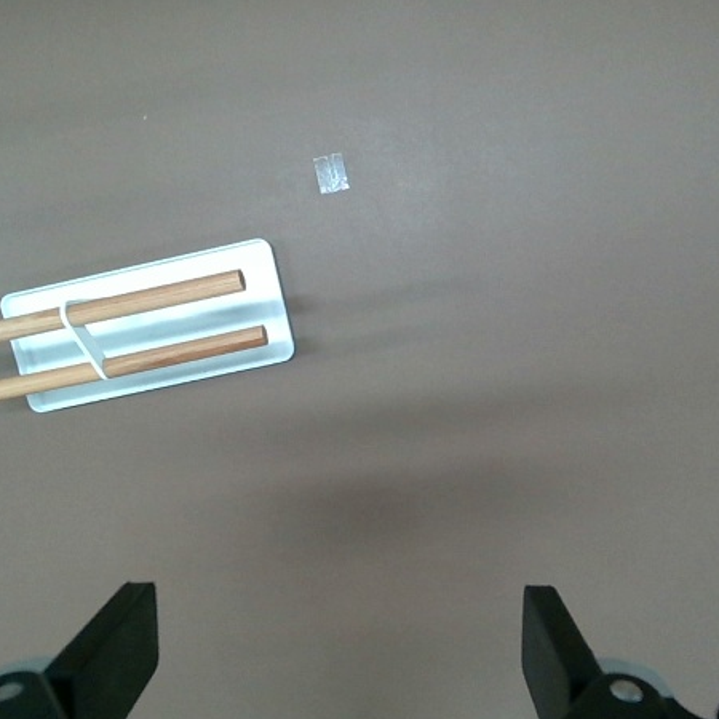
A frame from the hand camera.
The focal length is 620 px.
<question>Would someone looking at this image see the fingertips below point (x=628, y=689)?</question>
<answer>No.</answer>
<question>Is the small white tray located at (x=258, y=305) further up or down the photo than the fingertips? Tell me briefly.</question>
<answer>In the photo, the small white tray located at (x=258, y=305) appears further up.</answer>
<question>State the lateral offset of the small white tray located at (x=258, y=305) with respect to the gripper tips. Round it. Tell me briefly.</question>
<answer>Roughly 10 centimetres to the left.</answer>
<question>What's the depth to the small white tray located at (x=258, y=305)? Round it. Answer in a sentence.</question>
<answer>The camera is 53 centimetres from the small white tray located at (x=258, y=305).</answer>
